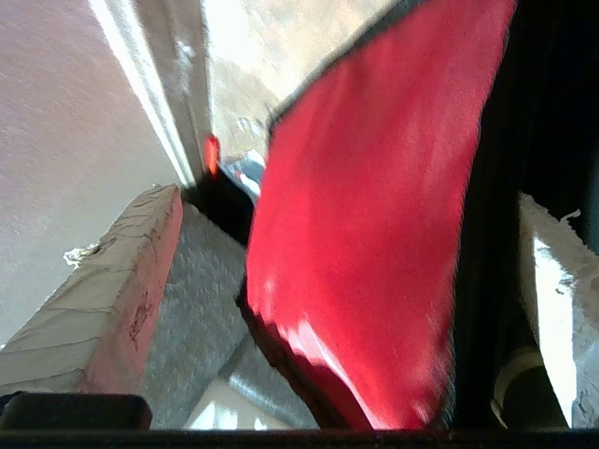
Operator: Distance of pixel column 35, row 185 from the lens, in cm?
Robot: 31.7 centimetres
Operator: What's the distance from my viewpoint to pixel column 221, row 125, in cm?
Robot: 55.2 centimetres
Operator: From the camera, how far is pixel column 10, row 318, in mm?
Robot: 458 millimetres
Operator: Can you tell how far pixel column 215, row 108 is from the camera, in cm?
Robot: 50.6 centimetres
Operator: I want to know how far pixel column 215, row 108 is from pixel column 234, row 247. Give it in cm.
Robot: 31.0 centimetres
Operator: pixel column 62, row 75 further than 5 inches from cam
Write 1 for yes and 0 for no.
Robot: 1
